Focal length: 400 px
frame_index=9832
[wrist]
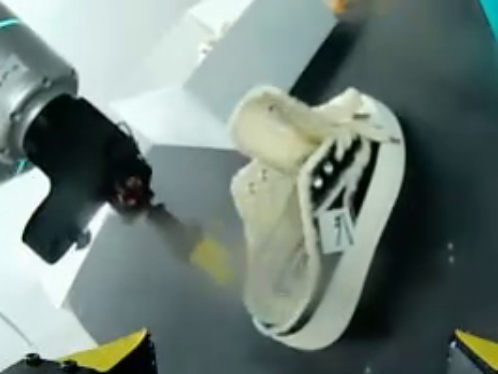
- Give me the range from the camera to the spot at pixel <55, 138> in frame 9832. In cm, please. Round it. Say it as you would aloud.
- twenty-seven centimetres
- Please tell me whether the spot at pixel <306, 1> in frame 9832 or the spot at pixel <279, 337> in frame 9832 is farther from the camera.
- the spot at pixel <306, 1> in frame 9832
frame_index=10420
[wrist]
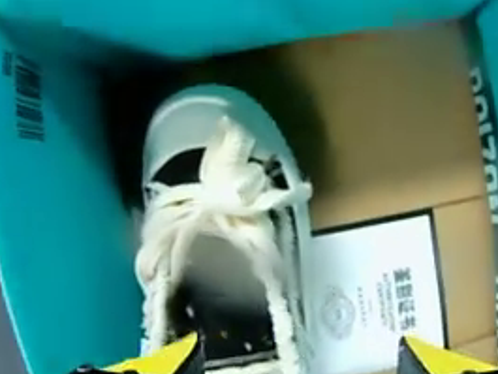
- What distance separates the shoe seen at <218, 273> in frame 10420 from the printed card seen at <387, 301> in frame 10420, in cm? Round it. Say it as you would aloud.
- fourteen centimetres
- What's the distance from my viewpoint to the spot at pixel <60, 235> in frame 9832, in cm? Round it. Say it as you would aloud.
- twenty-six centimetres
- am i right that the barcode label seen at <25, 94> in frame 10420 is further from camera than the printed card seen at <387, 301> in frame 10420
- no
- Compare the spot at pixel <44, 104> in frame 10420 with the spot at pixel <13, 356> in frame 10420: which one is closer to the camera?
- the spot at pixel <44, 104> in frame 10420
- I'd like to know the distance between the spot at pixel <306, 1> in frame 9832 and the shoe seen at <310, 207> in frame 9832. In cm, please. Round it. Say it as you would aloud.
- forty-four centimetres
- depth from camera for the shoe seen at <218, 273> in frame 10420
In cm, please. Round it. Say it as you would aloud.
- twenty centimetres
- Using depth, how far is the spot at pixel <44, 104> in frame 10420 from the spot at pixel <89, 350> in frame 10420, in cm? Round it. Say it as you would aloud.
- thirteen centimetres
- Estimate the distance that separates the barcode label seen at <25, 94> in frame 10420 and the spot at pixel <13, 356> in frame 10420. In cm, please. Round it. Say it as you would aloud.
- twenty-six centimetres
